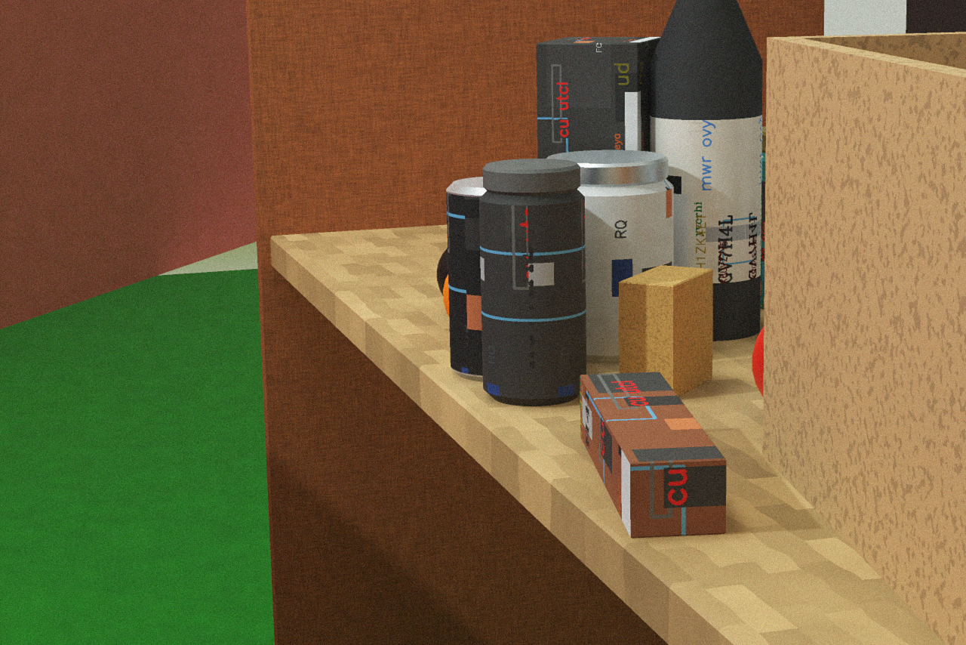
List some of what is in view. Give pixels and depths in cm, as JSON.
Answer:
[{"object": "box", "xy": [668, 325], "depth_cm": 112.2}]

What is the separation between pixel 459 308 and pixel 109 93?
431.1cm

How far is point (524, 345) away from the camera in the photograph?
1.109m

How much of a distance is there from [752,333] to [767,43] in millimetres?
372

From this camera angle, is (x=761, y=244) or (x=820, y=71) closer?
(x=820, y=71)

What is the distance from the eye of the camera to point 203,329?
15.854 ft

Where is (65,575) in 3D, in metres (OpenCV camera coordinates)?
(-0.658, 0.398, 2.988)

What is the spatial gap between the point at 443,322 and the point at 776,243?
444mm

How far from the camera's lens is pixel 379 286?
59.55 inches

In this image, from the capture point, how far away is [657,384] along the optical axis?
1015 millimetres

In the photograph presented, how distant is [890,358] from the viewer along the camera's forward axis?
0.791 metres

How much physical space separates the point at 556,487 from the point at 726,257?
36.2 cm

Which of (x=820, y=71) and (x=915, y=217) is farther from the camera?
(x=820, y=71)

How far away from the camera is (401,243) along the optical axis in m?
1.720

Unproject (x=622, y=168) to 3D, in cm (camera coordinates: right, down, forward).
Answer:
(8.9, -9.8, 120.4)

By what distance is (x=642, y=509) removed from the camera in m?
0.873

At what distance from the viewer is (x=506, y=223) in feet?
3.603

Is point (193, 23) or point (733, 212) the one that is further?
point (193, 23)
